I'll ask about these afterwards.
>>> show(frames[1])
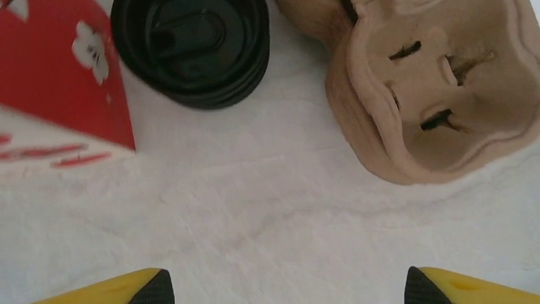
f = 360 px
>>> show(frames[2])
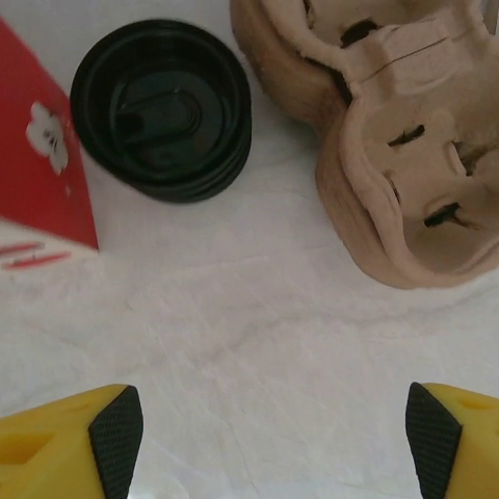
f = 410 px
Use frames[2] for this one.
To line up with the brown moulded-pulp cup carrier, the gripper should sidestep right.
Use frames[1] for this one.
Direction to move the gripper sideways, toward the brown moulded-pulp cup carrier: right.
